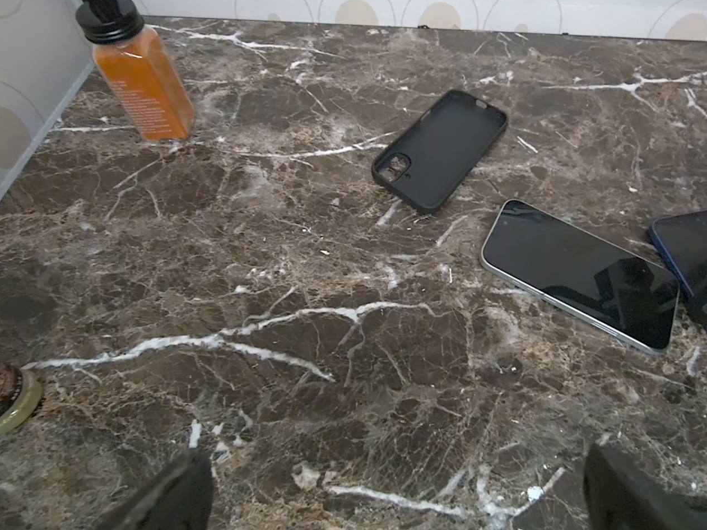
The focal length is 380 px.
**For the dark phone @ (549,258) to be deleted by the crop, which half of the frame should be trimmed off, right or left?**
Right

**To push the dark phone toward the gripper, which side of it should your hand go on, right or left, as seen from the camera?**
Right

